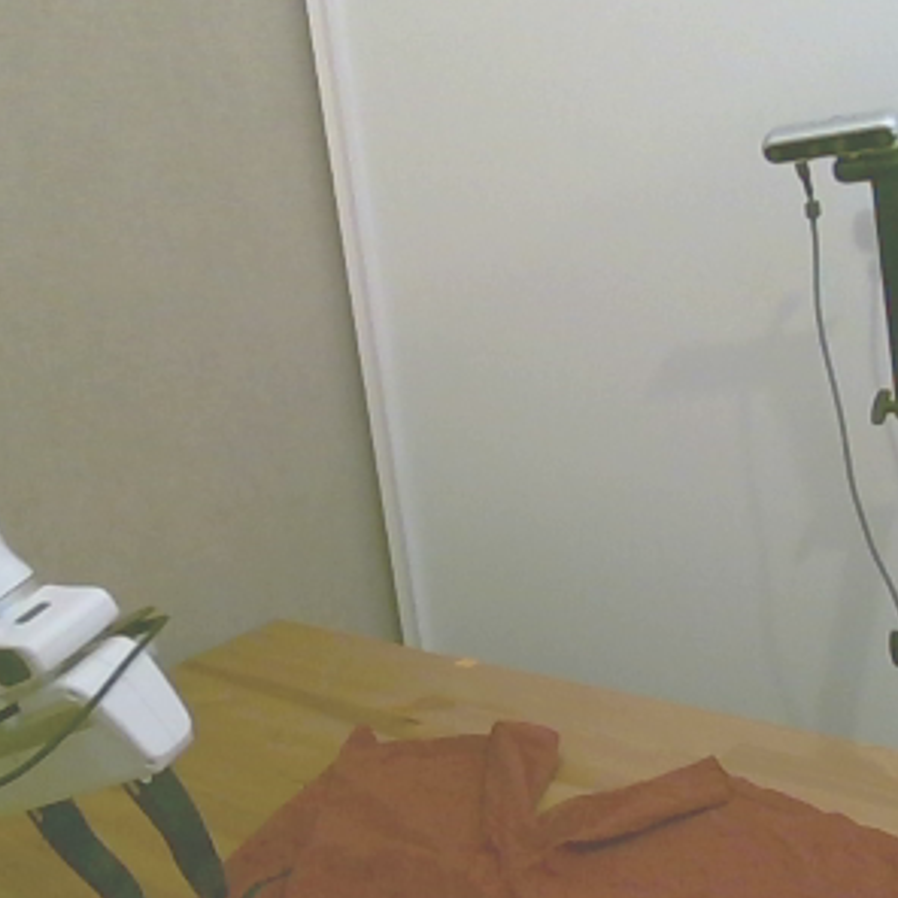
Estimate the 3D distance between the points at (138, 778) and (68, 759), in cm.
4.6
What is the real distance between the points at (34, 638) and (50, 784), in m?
0.123
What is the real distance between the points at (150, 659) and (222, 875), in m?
0.150
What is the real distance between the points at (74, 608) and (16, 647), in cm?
3.8
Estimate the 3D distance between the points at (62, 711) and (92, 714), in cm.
2.8
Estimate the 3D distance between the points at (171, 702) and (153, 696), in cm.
1.2
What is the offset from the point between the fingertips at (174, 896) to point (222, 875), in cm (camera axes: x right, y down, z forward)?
3.5, -2.1, -2.4
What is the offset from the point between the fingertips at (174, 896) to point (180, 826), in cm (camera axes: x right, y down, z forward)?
1.4, -5.7, -4.4
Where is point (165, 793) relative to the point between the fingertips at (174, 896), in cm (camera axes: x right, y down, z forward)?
0.6, -7.8, -4.9
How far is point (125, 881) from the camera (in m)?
0.771
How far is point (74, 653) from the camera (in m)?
0.657
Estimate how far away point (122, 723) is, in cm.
65.1
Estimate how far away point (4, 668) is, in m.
0.658
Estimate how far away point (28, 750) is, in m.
0.713
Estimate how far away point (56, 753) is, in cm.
70.1
